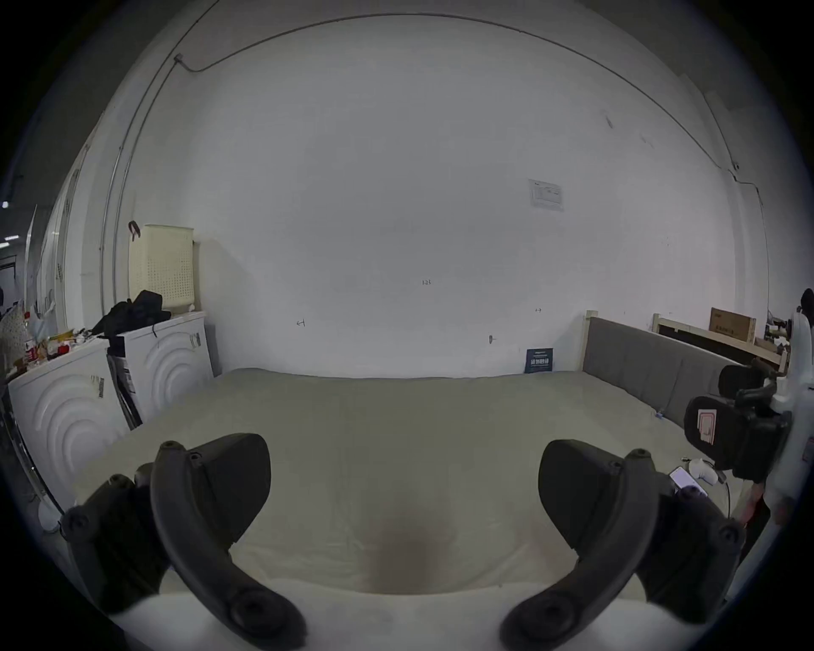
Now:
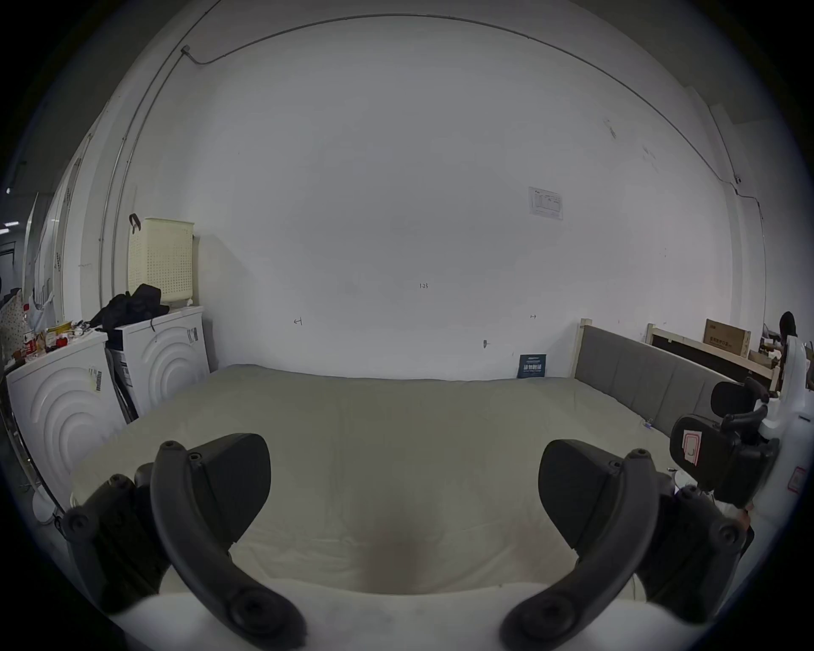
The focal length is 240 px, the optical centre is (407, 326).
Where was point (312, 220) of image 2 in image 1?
[312, 221]
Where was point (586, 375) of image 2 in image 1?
[594, 367]
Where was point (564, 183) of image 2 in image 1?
[563, 175]
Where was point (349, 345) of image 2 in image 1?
[353, 345]
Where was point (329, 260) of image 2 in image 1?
[330, 260]
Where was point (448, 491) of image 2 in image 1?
[458, 489]
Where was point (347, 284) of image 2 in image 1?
[349, 283]
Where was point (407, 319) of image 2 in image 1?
[411, 317]
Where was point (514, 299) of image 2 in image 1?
[518, 292]
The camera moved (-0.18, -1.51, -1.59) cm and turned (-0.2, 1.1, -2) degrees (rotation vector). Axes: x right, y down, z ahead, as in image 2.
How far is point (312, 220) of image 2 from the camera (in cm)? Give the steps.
Same point in image 1: (312, 221)
Lens distortion: too large to triangulate
Depth by eye ~ 106.9 cm
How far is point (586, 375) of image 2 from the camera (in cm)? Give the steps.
Same point in image 1: (594, 367)
Lens distortion: too large to triangulate
Depth by eye ~ 104.1 cm
